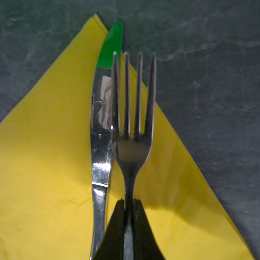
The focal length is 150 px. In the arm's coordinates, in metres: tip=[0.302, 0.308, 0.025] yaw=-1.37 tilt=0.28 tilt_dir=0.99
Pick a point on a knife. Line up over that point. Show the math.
Knife: at (101, 157)
Where the gripper would land: (129, 198)
Error right in the picture ≈ -0.019 m
Error up in the picture ≈ 0.029 m
Picture right, in the arm's axes = (cos(yaw), sin(yaw)) = (cos(-1.37), sin(-1.37)) = (0.199, -0.980)
Picture up, in the arm's axes = (-sin(yaw), cos(yaw)) = (0.980, 0.199)
Move = error right × picture right + error up × picture up = -0.019 × (0.199, -0.980) + 0.029 × (0.980, 0.199) = (0.025, 0.024) m
New position = tip + move = (0.302, 0.308) + (0.025, 0.024) = (0.327, 0.332) m
Length of the move = √(0.025² + 0.024²) = 0.035 m
Lined up to begin with (within 0.02 m)? 0.035 ≥ 0.02, so no
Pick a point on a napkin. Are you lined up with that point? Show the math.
Napkin: at (18, 180)
Where the gripper would land: (129, 198)
Error right in the picture ≈ -0.090 m
Error up in the picture ≈ 0.003 m
Picture right, in the arm's axes = (cos(yaw), sin(yaw)) = (cos(-1.37), sin(-1.37)) = (0.199, -0.980)
Picture up, in the arm's axes = (-sin(yaw), cos(yaw)) = (0.980, 0.199)
Move = error right × picture right + error up × picture up = -0.090 × (0.199, -0.980) + 0.003 × (0.980, 0.199) = (-0.015, 0.089) m
New position = tip + move = (0.302, 0.308) + (-0.015, 0.089) = (0.287, 0.397) m
Length of the move = √((-0.015)² + 0.089²) = 0.090 m
Lined up (within 0.02 m)? 0.090 ≥ 0.02, so no
